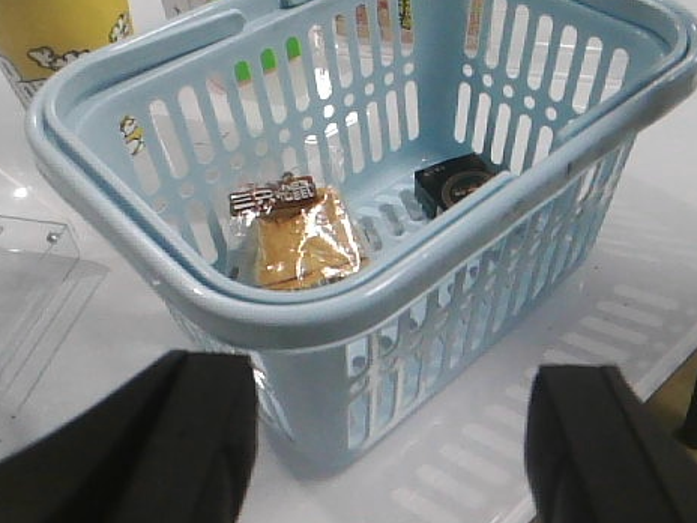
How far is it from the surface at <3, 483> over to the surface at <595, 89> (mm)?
roughly 430 millimetres

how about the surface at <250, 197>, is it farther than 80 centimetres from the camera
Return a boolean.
false

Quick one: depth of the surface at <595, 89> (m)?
roughly 0.444 metres

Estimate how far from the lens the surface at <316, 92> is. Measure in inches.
roughly 19.4 inches

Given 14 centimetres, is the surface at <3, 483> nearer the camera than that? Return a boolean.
true

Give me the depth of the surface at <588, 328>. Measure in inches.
roughly 18.7 inches

